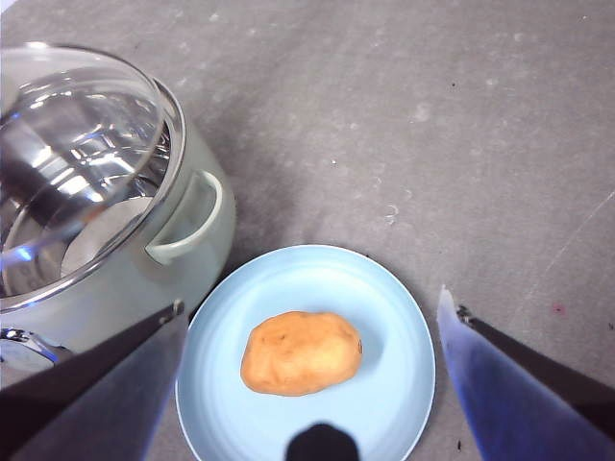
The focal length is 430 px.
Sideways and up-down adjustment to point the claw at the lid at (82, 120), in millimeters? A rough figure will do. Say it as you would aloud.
left: two hundred eighteen millimetres, up: twenty millimetres

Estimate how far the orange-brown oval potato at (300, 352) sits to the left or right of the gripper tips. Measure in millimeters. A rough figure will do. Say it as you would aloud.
left: ten millimetres

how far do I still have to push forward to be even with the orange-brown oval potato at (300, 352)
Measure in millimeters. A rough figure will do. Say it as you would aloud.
one hundred thirty-three millimetres

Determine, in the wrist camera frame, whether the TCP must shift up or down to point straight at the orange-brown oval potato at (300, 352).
down

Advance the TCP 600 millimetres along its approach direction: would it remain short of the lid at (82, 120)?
no

